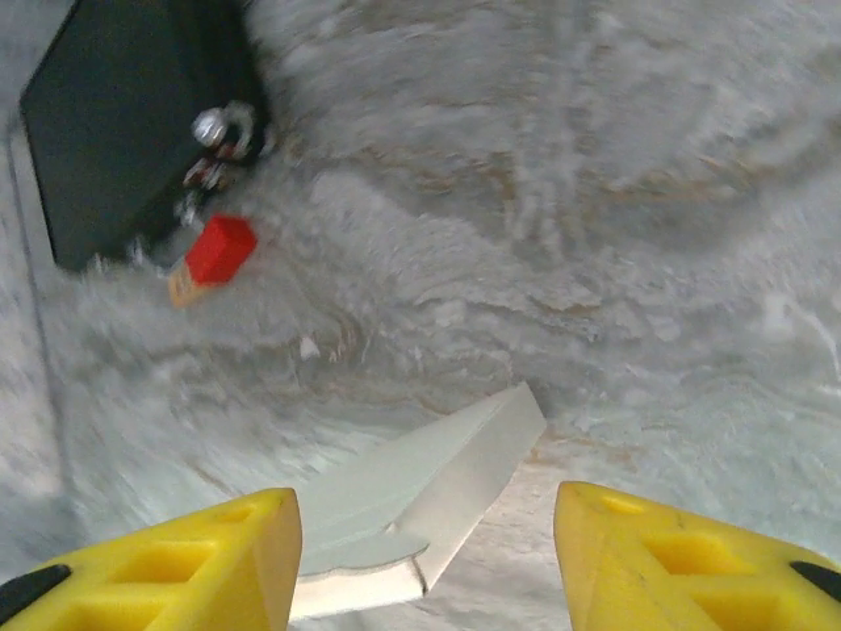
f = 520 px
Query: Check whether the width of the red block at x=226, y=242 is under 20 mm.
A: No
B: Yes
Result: A
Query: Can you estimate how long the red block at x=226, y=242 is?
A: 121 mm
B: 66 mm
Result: B
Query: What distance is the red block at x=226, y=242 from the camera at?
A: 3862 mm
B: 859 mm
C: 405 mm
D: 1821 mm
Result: C
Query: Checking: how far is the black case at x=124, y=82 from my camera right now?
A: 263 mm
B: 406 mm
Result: B
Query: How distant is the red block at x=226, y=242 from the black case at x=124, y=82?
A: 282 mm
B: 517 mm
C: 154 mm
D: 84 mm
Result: C
